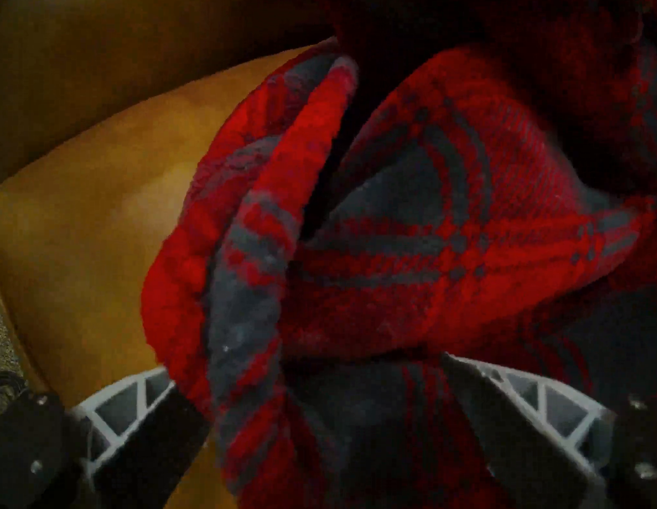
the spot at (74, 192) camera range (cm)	16.2
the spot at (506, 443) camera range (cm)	7.0
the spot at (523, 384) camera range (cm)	7.7
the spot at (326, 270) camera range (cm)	9.7
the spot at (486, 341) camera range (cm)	10.7
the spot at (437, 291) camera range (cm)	9.2
